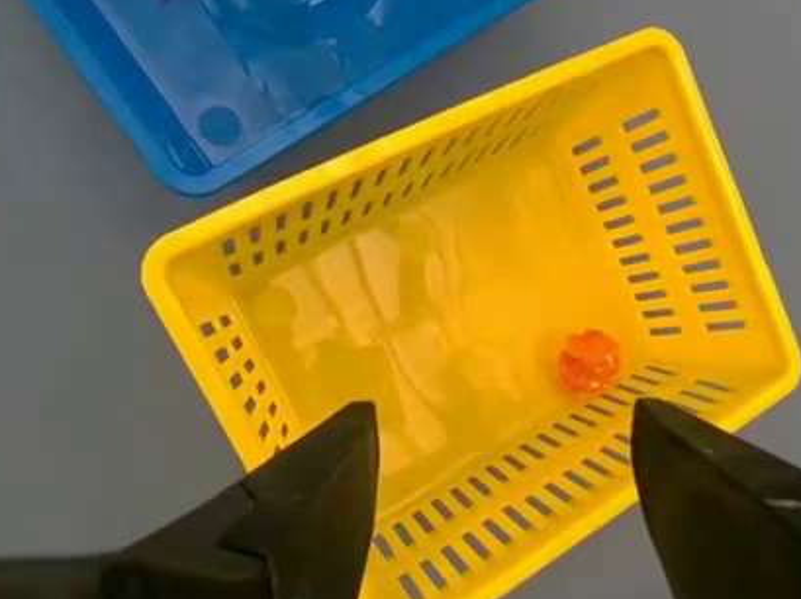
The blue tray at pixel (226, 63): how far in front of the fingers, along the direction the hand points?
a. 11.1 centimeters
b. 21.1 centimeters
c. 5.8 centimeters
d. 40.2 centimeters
a
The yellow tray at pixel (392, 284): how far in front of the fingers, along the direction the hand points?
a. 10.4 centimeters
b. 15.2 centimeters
a
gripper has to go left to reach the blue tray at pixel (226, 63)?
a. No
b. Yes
b
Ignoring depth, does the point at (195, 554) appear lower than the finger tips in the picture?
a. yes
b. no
a
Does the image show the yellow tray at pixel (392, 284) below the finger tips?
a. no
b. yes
a
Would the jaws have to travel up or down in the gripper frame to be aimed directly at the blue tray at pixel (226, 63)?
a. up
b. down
a
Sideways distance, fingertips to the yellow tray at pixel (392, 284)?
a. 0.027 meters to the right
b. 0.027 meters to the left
b
